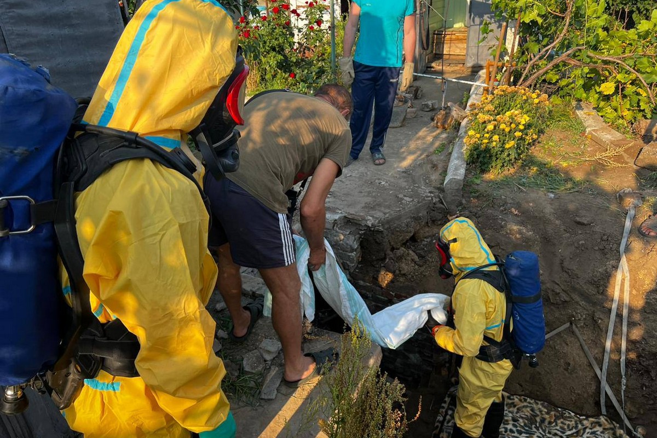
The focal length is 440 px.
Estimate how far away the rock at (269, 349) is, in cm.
270.2
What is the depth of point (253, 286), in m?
3.332
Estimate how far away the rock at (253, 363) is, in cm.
264.6
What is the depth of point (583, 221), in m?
4.289
